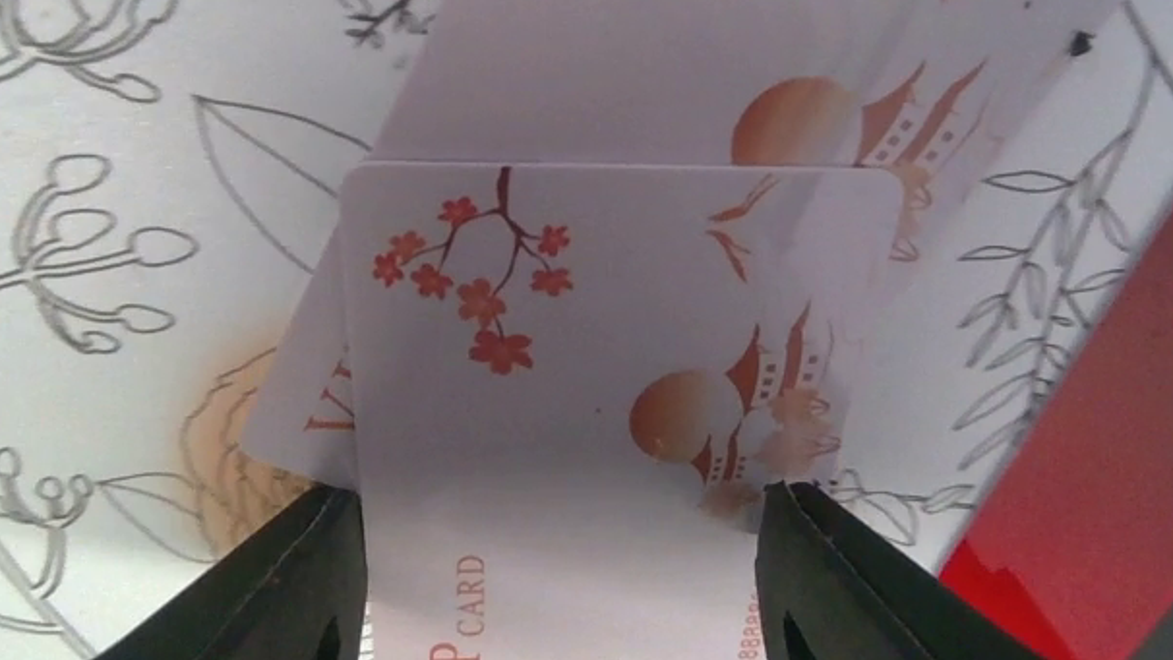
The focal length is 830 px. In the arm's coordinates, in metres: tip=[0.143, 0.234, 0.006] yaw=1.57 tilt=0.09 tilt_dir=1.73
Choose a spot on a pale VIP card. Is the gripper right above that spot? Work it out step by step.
Pale VIP card: pixel (604, 326)
Going straight down, the gripper lands at: (571, 525)
Offset right in the picture ≈ 0.004 m
Offset up in the picture ≈ 0.026 m
Picture right, in the arm's axes = (cos(yaw), sin(yaw)) = (cos(1.57), sin(1.57)) = (0.001, 1.000)
Picture up, in the arm's axes = (-sin(yaw), cos(yaw)) = (-1.000, 0.001)
Move = offset right × picture right + offset up × picture up = 0.004 × (0.001, 1.000) + 0.026 × (-1.000, 0.001) = (-0.026, 0.004) m
Goal = tip + move = (0.143, 0.234) + (-0.026, 0.004) = (0.117, 0.238) m
Length of the move = √((-0.026)² + 0.004²) = 0.026 m
Lined up (within 0.02 m)? 0.026 ≥ 0.02, so no
